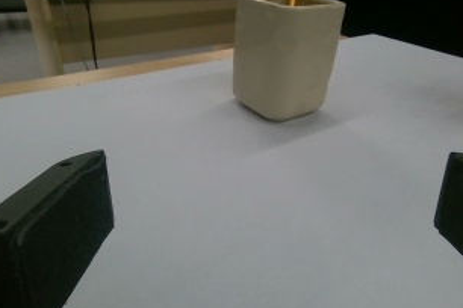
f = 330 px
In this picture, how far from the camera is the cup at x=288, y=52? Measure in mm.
Roughly 283 millimetres from the viewpoint.
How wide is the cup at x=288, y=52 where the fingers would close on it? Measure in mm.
It measures about 95 millimetres.
